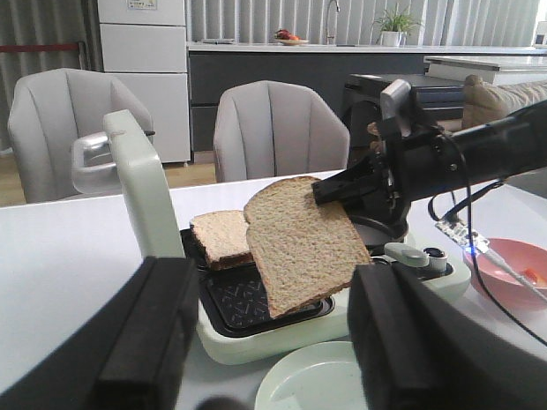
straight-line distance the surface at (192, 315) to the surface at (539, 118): 39.8 cm
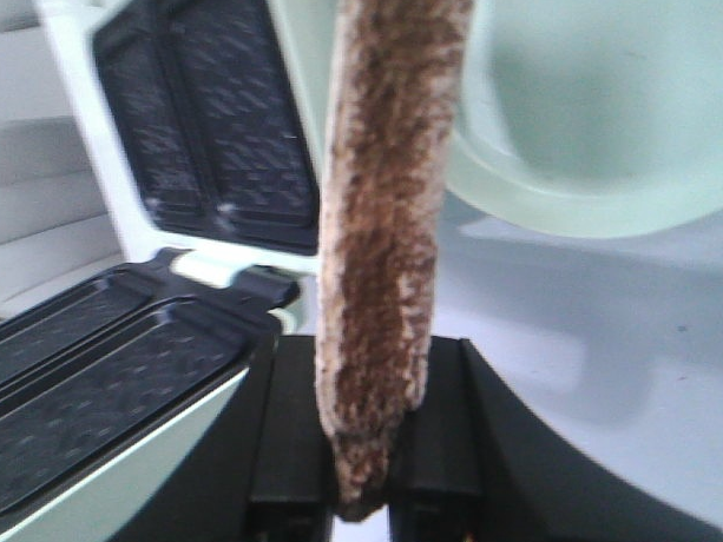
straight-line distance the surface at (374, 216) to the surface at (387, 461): 3.9 cm
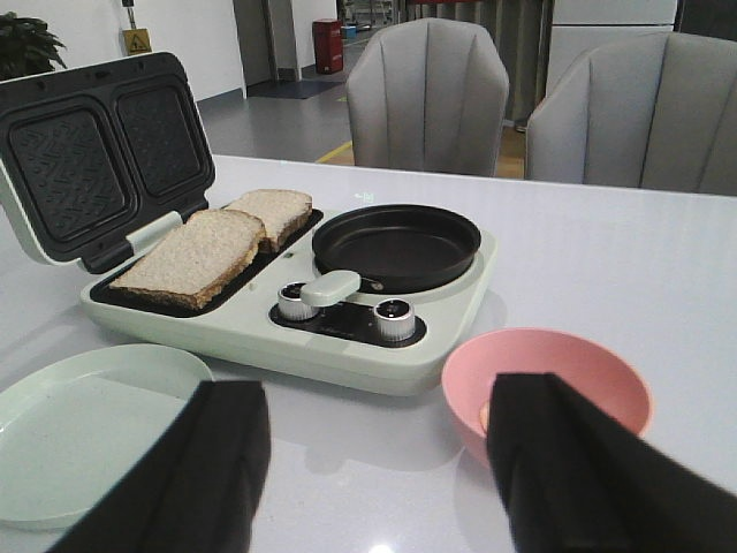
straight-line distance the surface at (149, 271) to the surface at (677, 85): 111.7 cm
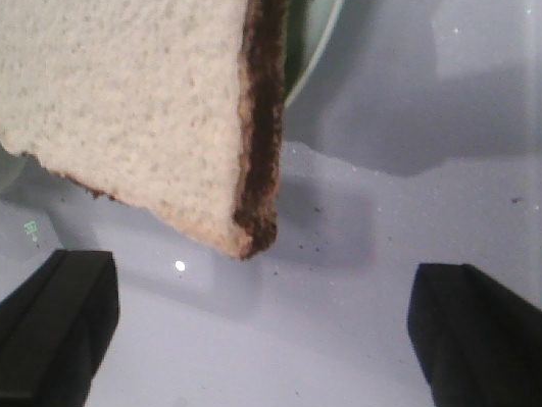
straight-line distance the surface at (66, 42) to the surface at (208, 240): 8.1 cm
